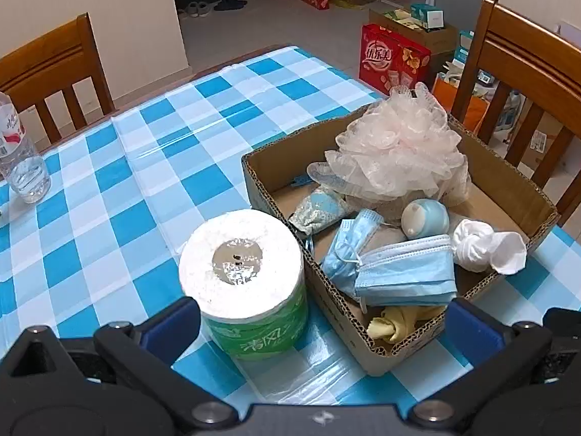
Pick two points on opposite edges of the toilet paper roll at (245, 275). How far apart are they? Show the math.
Actual size ≈ 13.0 cm
Opposite edges: (210, 219), (290, 346)
Size in pixels = √((290 - 210)² + (346 - 219)²) = 150 px
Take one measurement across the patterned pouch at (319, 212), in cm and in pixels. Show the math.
Actual size ≈ 4.0 cm
Opposite edges: (306, 196), (330, 226)
Size in pixels = √((330 - 306)² + (226 - 196)²) = 38 px
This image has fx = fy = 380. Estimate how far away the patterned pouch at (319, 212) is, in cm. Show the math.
Distance = focal length · actual size / size in pixels = 380 · 4.0 / 38 = 40.0 cm
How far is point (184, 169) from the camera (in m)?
0.487
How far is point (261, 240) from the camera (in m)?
0.293
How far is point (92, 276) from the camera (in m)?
0.377
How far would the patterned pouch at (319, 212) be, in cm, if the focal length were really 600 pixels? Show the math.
Distance = focal length · actual size / size in pixels = 600 · 4.0 / 38 = 63.2 cm
